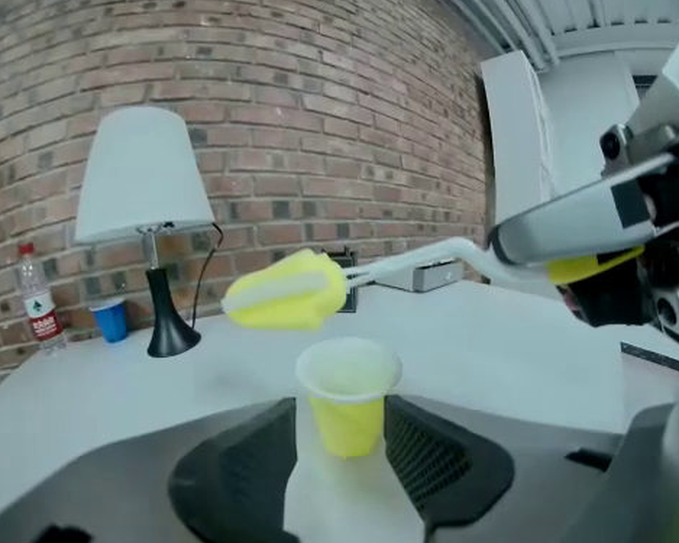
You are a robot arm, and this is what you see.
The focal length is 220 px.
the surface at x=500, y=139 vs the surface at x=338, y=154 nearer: The surface at x=338, y=154
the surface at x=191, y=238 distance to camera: 42 cm
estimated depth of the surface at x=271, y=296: 13 cm
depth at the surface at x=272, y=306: 13 cm
